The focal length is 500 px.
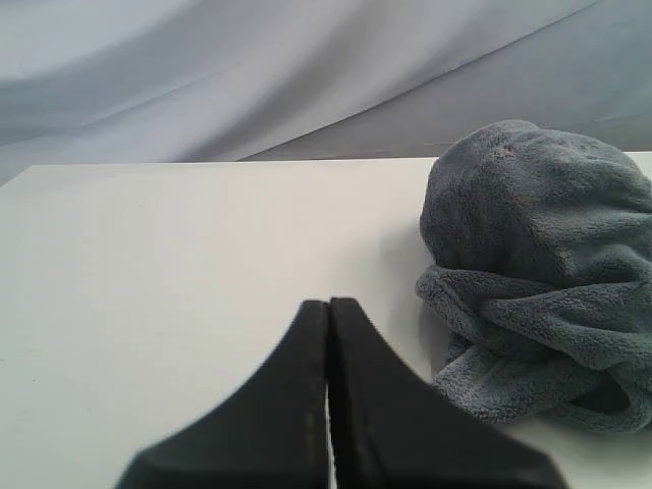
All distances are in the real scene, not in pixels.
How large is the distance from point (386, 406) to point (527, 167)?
0.331m

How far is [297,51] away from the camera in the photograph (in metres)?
1.008

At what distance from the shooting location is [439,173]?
1.442 ft

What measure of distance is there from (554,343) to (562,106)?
90.9 centimetres

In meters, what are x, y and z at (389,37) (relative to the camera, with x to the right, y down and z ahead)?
(0.130, -0.366, 0.999)

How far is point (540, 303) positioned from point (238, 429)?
0.293 meters

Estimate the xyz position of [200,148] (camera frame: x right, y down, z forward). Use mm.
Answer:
(-273, -162, 1104)

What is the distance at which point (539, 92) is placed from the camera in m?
1.051

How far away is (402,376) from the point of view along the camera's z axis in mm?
81

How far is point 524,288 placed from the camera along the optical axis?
0.347m

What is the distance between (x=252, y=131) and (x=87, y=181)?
478mm

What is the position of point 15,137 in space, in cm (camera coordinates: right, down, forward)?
(-66.9, -18.4, 109.9)

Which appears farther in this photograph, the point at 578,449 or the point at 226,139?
the point at 226,139

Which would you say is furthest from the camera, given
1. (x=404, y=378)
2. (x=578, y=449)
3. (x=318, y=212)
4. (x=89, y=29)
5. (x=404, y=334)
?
(x=89, y=29)

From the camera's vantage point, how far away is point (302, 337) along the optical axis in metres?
0.098

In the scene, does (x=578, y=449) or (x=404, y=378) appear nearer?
(x=404, y=378)

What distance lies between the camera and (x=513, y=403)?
1.010 feet

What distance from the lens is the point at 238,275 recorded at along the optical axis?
18.79 inches

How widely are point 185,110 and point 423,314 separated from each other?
2.730 ft

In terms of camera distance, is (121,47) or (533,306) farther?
(121,47)

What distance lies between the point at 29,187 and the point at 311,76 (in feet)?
1.889

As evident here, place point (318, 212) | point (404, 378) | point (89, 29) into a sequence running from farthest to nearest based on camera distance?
point (89, 29)
point (318, 212)
point (404, 378)

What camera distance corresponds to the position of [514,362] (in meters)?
0.337
